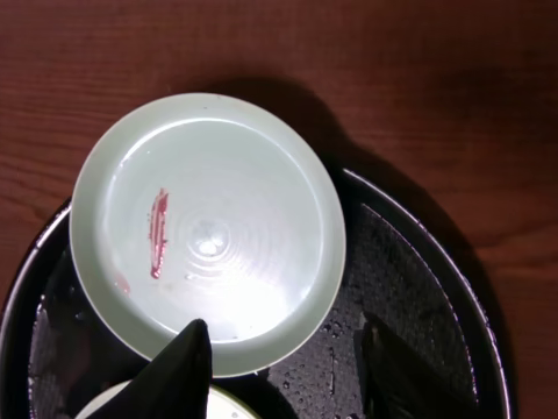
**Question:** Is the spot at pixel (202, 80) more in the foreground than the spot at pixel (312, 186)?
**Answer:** no

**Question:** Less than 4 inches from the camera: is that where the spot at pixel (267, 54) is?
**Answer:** no

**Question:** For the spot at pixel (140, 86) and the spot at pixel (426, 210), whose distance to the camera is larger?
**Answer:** That's the spot at pixel (140, 86).

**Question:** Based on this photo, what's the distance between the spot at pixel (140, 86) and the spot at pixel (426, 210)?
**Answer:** 9.0 inches

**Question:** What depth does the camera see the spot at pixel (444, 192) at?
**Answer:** Around 9.8 inches.

